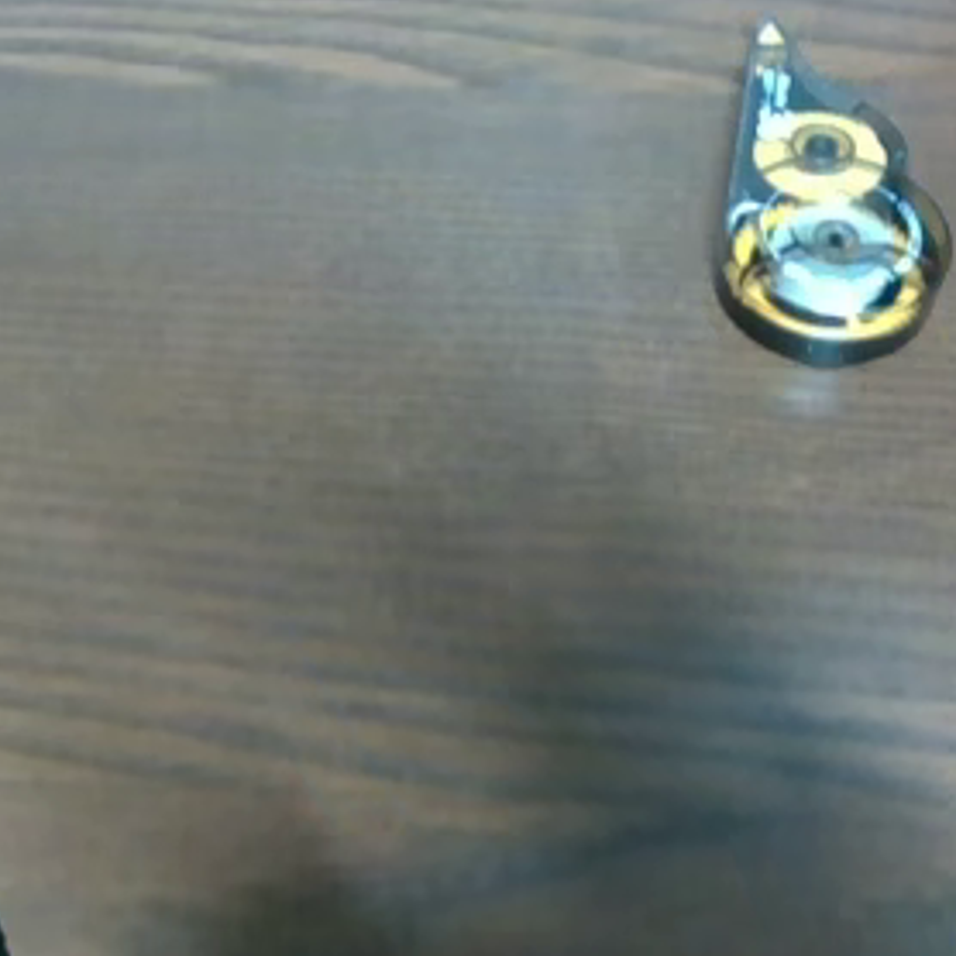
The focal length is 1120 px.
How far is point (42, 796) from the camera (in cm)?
18.9
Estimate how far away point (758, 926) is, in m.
0.176
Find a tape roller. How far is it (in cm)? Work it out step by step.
Position in the image: (833, 249)
Opposite edges: (732, 183), (938, 218)
Apparent size = √((938 - 732)² + (218 - 183)²) = 209 px
Physical size ≈ 4.4 cm
Depth = focal length × physical size / apparent size = 1120 × 4.4 / 209 = 23.6 cm
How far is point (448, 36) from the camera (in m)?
0.284
